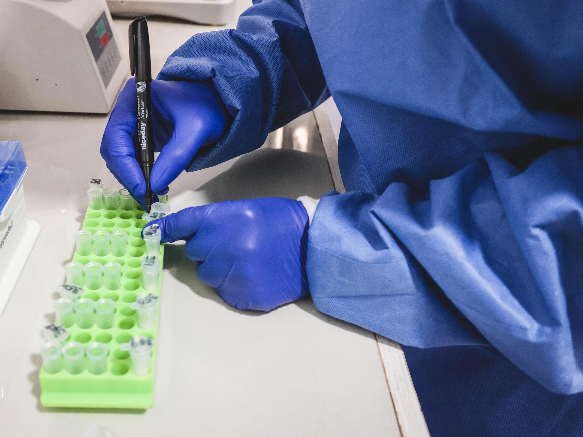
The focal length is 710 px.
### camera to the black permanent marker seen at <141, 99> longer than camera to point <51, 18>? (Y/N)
N

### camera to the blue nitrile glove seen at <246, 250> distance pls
roughly 45.9 cm

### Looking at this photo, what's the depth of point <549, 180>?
roughly 40.1 cm

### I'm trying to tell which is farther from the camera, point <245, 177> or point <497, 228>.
point <245, 177>

